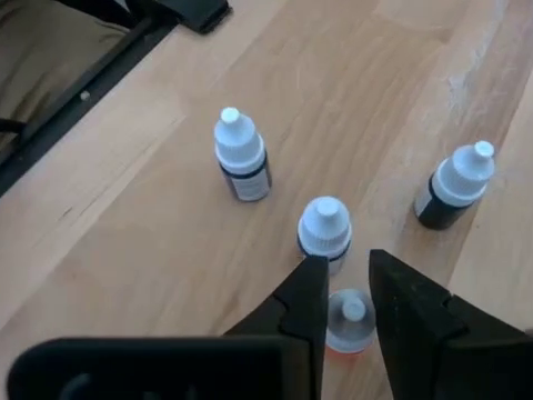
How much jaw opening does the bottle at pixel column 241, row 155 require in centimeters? 1.7 centimetres
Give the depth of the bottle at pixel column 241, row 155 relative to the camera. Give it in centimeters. 12.6 centimetres
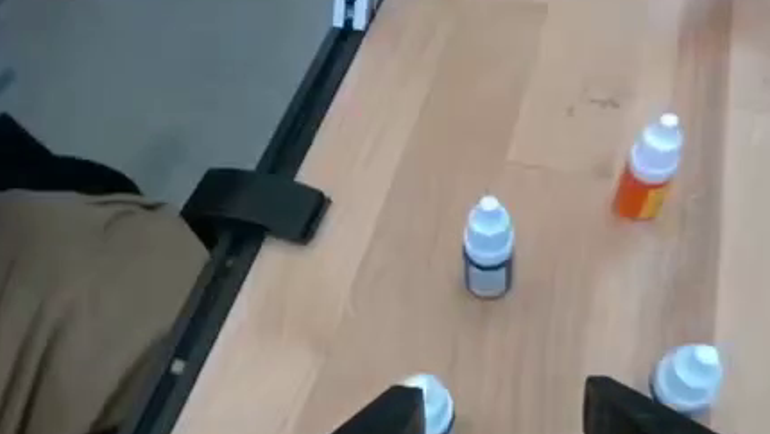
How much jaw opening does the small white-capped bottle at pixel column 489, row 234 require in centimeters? 1.7 centimetres
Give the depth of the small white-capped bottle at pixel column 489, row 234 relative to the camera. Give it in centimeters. 19.2 centimetres
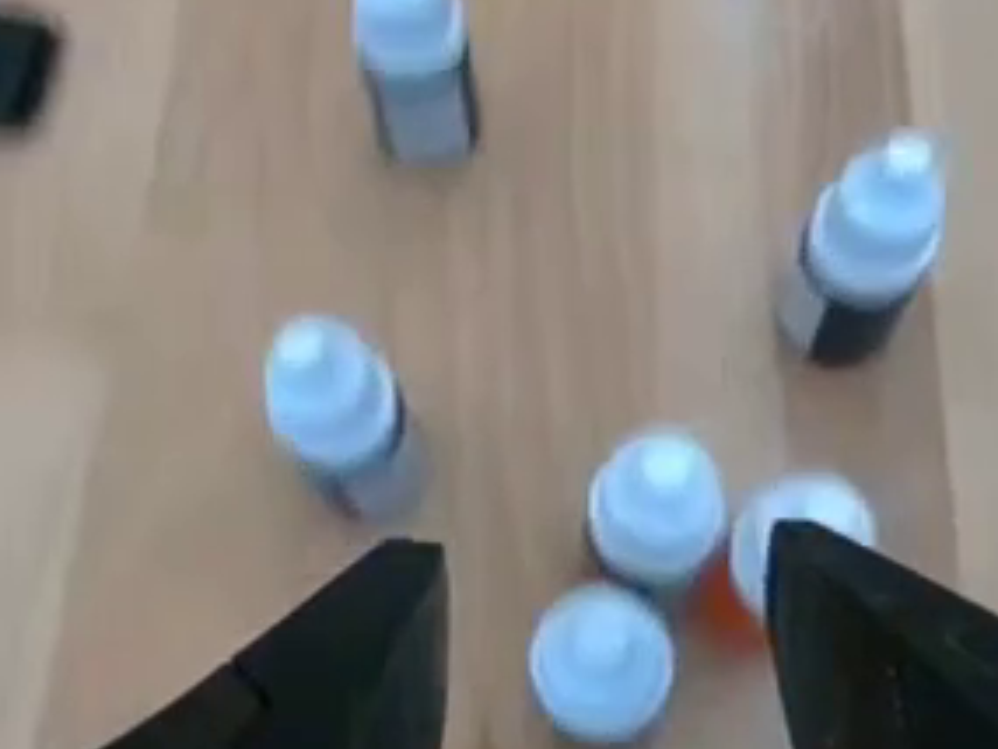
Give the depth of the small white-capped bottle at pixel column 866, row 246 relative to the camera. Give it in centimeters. 15.7 centimetres
